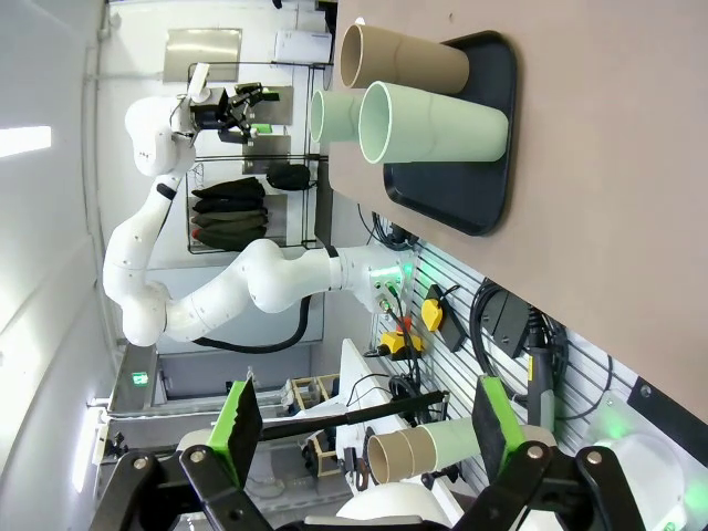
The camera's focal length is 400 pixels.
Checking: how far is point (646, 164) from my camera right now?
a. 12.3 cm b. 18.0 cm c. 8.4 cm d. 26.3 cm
d.
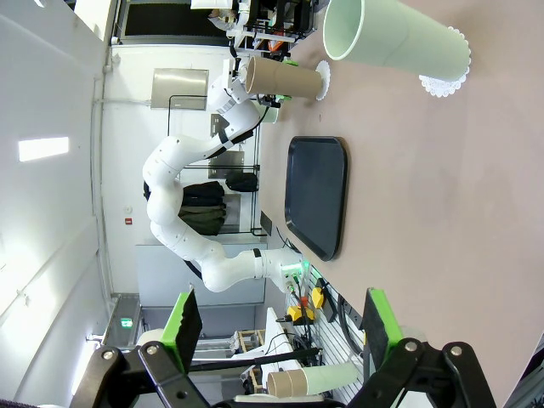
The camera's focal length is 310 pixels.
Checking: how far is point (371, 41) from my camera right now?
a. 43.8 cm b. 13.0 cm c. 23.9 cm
c.
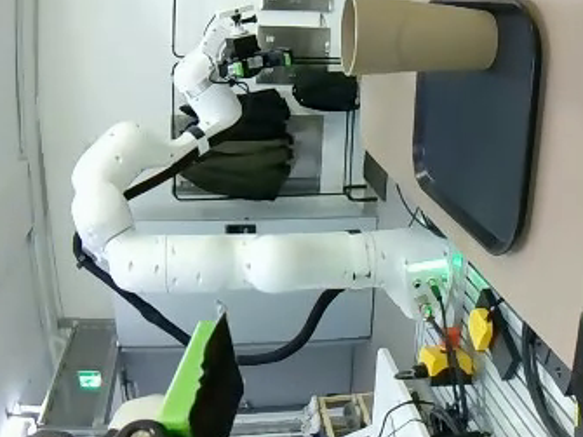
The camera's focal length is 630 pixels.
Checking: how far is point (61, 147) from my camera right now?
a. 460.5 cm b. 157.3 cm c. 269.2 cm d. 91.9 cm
a.
